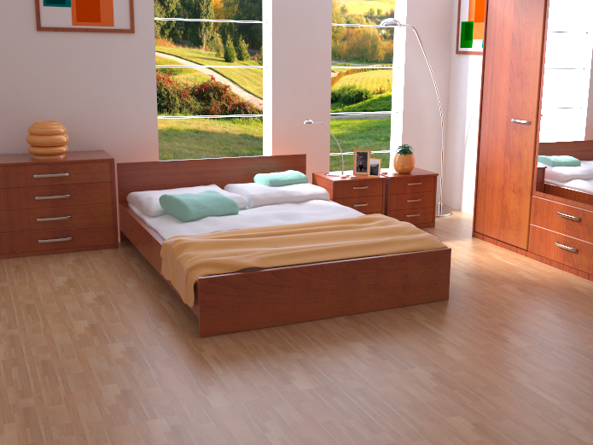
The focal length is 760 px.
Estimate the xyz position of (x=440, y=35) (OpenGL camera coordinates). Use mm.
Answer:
(1228, 1592, -6375)

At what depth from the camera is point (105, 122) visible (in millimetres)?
5437

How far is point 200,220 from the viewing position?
4.64 m

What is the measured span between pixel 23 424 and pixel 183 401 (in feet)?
1.92

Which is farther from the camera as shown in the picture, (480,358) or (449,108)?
(449,108)

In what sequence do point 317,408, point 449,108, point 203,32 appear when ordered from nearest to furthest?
point 317,408 → point 449,108 → point 203,32

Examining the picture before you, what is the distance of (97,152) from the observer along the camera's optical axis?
537cm

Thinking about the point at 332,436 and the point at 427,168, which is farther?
the point at 427,168

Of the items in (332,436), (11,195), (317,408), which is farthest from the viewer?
(11,195)

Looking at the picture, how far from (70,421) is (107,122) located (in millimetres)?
3016

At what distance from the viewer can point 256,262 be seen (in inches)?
147

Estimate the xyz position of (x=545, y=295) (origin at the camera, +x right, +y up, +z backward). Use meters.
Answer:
(1.42, -0.42, -4.26)

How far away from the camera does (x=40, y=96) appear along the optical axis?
17.2 ft

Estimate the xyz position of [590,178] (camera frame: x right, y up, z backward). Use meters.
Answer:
(1.77, 0.26, -4.47)

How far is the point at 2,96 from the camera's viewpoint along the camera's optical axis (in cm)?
514

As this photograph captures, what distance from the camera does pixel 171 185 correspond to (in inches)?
215

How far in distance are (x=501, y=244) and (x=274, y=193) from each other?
165 centimetres

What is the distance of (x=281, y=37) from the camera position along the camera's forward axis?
5.82 m

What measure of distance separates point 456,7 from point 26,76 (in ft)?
11.4

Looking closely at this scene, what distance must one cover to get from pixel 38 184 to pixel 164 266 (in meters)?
1.30

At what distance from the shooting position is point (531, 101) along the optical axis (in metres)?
4.89

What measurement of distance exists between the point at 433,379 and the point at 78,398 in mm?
1440

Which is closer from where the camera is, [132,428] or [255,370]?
[132,428]
